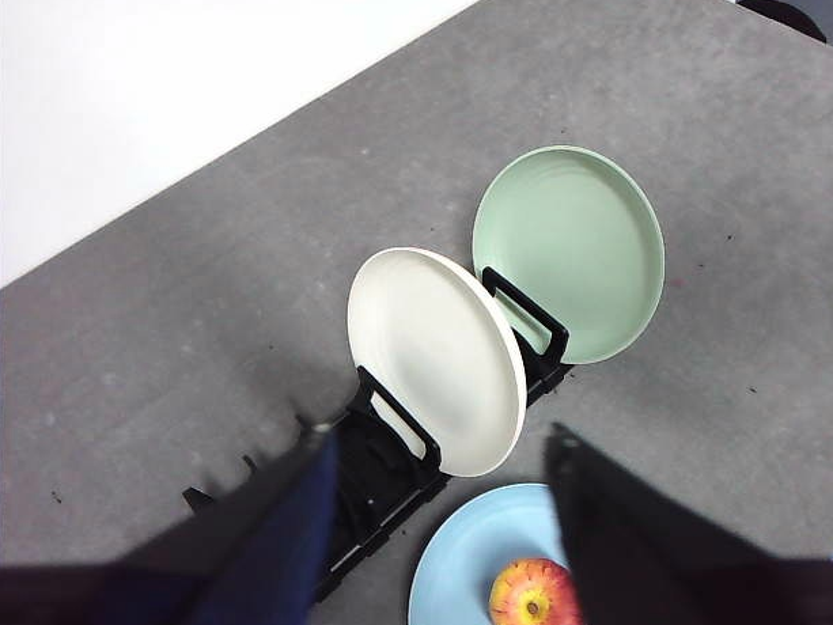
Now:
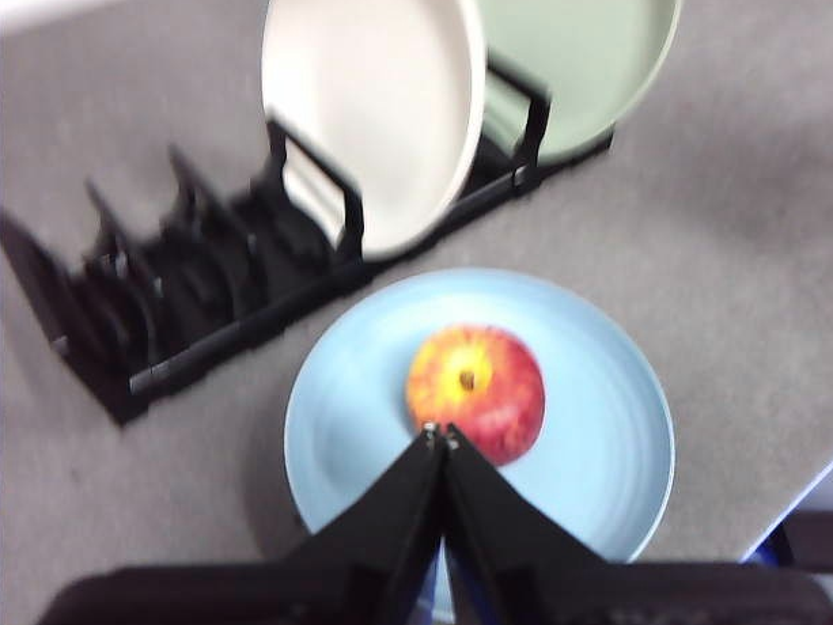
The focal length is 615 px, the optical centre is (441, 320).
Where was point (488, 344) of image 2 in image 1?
[544, 584]
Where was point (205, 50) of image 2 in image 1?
[278, 254]
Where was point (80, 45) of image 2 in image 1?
[174, 257]
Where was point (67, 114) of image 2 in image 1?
[183, 335]
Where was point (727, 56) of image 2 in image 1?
[707, 220]
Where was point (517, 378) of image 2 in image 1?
[566, 612]
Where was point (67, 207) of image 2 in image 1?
[206, 431]
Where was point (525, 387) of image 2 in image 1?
[571, 619]
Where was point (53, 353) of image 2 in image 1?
hidden
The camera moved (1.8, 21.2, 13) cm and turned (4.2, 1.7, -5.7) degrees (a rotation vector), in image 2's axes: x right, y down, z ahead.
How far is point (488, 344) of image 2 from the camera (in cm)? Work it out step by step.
Match in image 1: (544, 584)
Lens distortion: small
With the camera's turn undone = (544, 584) rotated by (-4.2, -1.7, 5.7) degrees = (499, 646)
Parallax in y = 646 − 344 = 302 px
Pixels from centre = 646 − 320 = 326 px
Depth = (focal length × move down − pixels from centre × move ahead) / parallax = (615 × 21.2 − 326 × 13) / 302 = (13038 − 4238) / 302 = 8800 / 302 = 29.1 cm
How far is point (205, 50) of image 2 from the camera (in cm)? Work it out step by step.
Match in image 1: (278, 254)
Lens distortion: small
With the camera's turn undone = (278, 254) rotated by (-4.2, -1.7, 5.7) degrees = (265, 282)
Parallax in y = 282 − 50 = 232 px
Pixels from centre = 282 − 320 = -38 px
Depth = (focal length × move down − pixels from centre × move ahead) / parallax = (615 × 21.2 − (-38) × 13) / 232 = (13038 − (-494)) / 232 = 13532 / 232 = 58.3 cm
